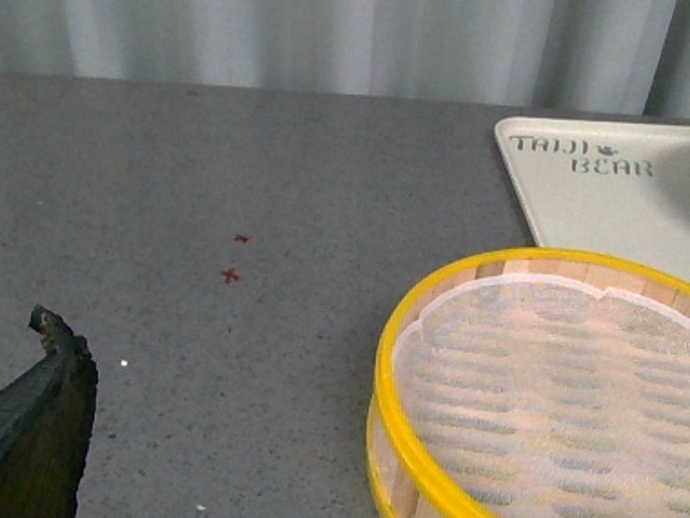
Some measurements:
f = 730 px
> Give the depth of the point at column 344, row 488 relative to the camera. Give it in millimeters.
The camera is 367mm from the point at column 344, row 488.
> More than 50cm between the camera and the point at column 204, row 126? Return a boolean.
true
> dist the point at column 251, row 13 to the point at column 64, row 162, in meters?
Estimated: 0.250m.
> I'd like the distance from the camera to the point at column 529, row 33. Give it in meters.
0.730m or so.
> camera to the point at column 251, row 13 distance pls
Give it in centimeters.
That's 73.1cm.
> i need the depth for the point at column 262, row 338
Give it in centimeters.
That's 45.0cm.
